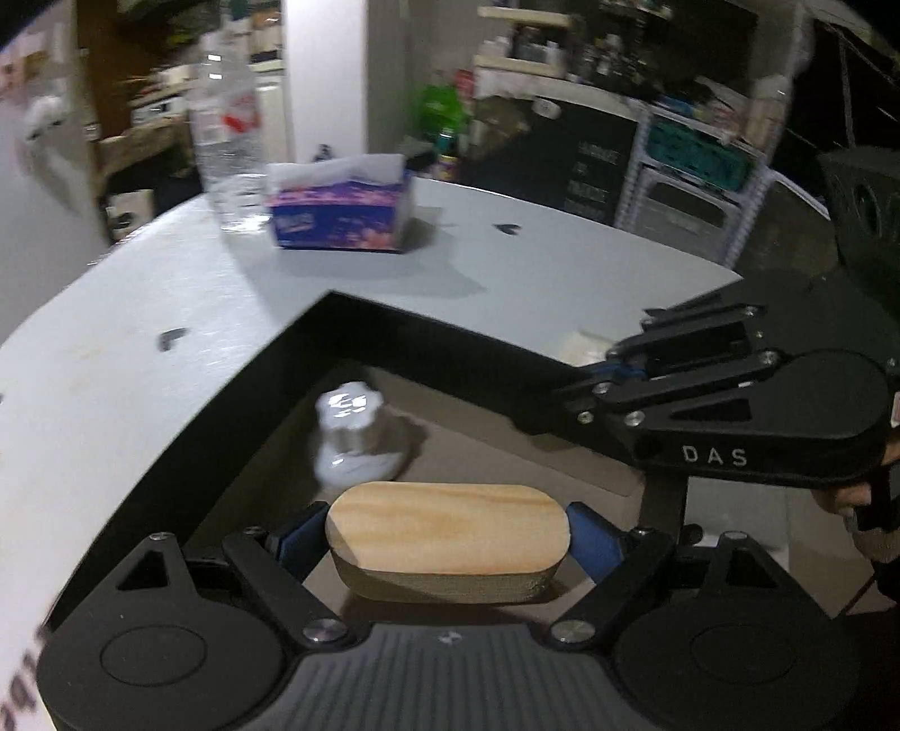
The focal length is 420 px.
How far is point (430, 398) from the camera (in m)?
0.21
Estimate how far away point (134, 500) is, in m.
0.11
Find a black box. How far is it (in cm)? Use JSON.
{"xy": [433, 338], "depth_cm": 18.0}
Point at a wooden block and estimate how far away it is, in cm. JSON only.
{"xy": [449, 526], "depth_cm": 12.7}
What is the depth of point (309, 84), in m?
1.27
